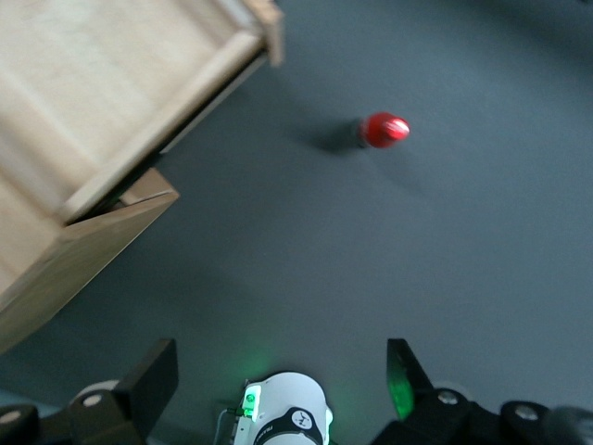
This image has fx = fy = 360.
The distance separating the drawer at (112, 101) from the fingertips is 31.6 cm.
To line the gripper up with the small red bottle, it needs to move 11.3 cm to the right.
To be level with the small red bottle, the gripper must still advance 31.4 cm.
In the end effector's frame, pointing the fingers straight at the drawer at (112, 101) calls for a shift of 17.8 cm to the left and 14.7 cm up.
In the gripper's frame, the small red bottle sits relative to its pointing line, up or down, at 13.1 cm up.
